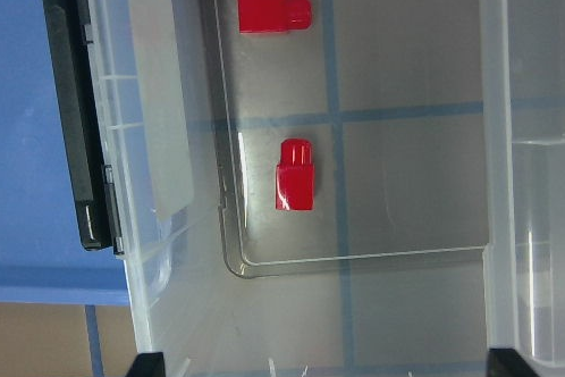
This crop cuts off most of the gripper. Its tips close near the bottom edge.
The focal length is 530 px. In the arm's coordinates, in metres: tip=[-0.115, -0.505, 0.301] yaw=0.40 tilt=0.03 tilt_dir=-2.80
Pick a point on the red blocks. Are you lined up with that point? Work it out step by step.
Red blocks: pixel (296, 174)
Going straight down, the gripper lands at: (311, 205)
Offset right in the picture ~ -0.012 m
Offset up in the picture ~ 0.026 m
Picture right, in the arm's axes = (cos(yaw), sin(yaw)) = (cos(0.40), sin(0.40)) = (0.921, 0.389)
Picture up, in the arm's axes = (-sin(yaw), cos(yaw)) = (-0.389, 0.921)
Move = offset right * picture right + offset up * picture up = -0.012 * (0.921, 0.389) + 0.026 * (-0.389, 0.921) = (-0.021, 0.019) m
Target = tip + move = (-0.115, -0.505) + (-0.021, 0.019) = (-0.136, -0.486) m
Length of the move = sqrt((-0.021)**2 + 0.019**2) = 0.028 m
Lined up (within 0.02 m)? 0.028 >= 0.02, so no
